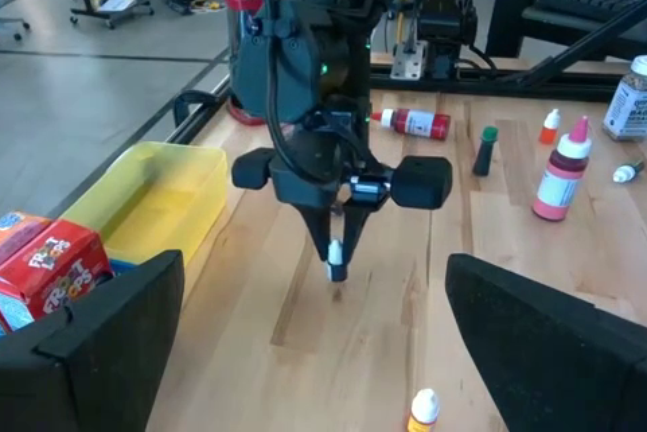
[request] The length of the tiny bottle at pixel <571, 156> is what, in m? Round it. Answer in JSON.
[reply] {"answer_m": 0.10}
